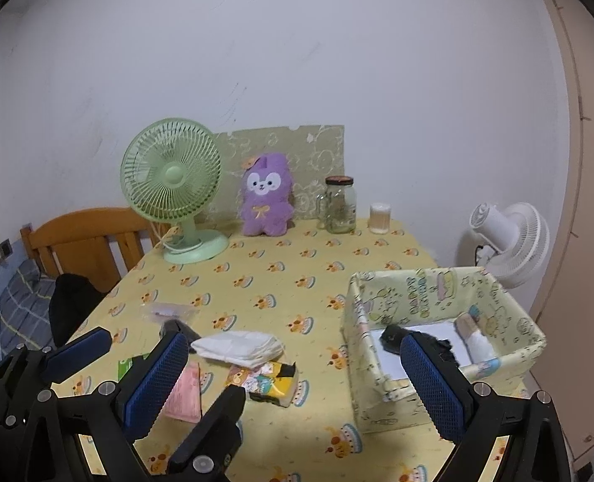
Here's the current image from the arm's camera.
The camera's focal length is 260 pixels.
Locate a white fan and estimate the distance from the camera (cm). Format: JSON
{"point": [508, 244], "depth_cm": 58.0}
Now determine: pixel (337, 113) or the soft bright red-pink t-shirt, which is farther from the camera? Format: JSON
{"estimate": null}
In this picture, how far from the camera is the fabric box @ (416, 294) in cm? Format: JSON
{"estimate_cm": 29.6}
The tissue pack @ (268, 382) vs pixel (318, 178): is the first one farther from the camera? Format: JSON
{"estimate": false}
